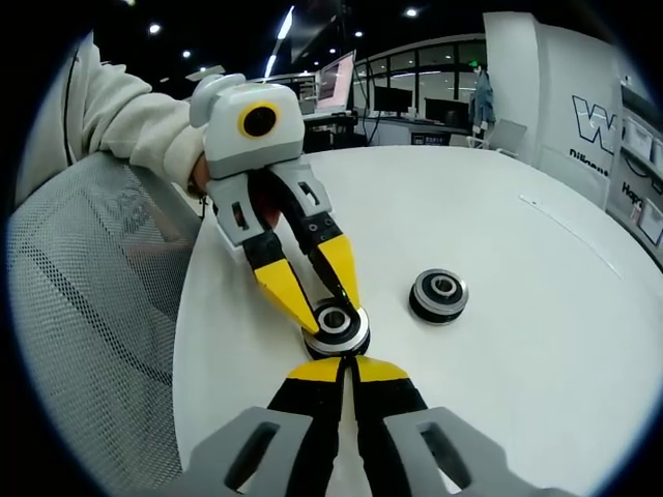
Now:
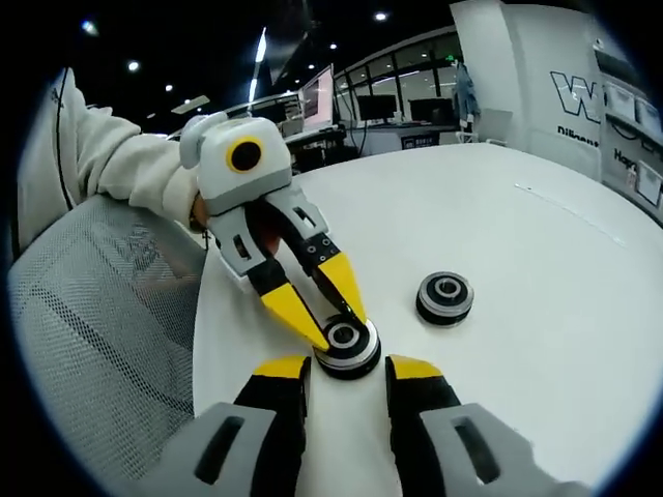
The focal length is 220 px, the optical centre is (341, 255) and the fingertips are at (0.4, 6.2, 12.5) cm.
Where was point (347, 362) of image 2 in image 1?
[335, 348]
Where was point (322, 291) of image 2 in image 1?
[317, 272]
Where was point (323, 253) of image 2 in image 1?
[324, 232]
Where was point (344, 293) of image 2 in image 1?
[341, 277]
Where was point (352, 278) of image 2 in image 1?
[351, 262]
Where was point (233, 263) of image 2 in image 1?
[229, 231]
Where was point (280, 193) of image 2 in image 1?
[287, 165]
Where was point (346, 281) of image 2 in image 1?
[345, 264]
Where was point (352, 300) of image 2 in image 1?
[348, 285]
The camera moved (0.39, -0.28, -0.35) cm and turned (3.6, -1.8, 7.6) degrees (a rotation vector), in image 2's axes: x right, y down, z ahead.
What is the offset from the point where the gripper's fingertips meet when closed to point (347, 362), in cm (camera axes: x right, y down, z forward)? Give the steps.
Same point in image 1: (335, 348)
Lens distortion: small
With the camera's turn undone = (335, 348) rotated by (-3.6, 1.8, -7.6) degrees = (355, 364)
Parallax in x = 355 − 347 = 8 px, too small to triangulate
Depth ≈ 11.6 cm
Right of the camera ≈ 0.3 cm
Down from the camera ≈ 6.2 cm
From the fingertips = (right, down, depth) − fingertips = (0.3, 6.2, 11.6) − (0.4, 6.2, 12.5) = (-0.1, 0.0, -0.9) cm
Between the fingers? yes
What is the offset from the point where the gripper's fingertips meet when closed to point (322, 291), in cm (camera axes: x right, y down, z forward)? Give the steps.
Same point in image 1: (317, 272)
Lens distortion: small
With the camera's turn undone = (317, 272) rotated by (-3.6, 1.8, -7.6) degrees = (327, 288)
Parallax in x = 327 − 322 = 5 px, too small to triangulate
Depth ≈ 15.8 cm
Right of the camera = (x − centre x) × depth ÷ focal length = (322 − 341) × 15.8 ÷ 220 = -1.4 cm
Down from the camera = (y − centre y) × depth ÷ focal length = (291 − 255) × 15.8 ÷ 220 = 2.6 cm
From the fingertips = (right, down, depth) − fingertips = (-1.4, 2.6, 15.8) − (0.4, 6.2, 12.5) = (-1.8, -3.6, 3.3) cm
Between the fingers? no
